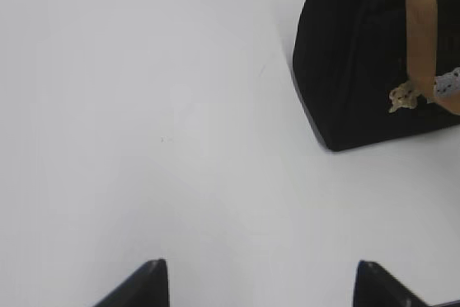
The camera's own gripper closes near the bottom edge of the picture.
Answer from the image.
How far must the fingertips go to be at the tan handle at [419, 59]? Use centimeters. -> My estimate: 28.0 centimeters.
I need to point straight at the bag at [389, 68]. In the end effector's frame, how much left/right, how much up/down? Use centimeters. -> You'd move 10.9 centimeters right and 4.4 centimeters up.
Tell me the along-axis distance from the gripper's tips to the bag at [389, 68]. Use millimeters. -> Around 255 millimeters forward.
